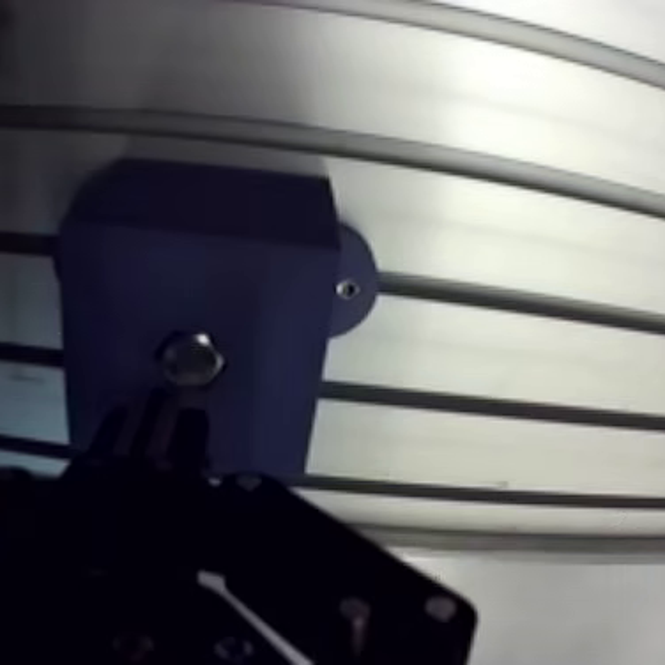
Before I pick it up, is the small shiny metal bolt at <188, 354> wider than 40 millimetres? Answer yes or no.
No
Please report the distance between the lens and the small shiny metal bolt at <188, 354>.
18.5 centimetres
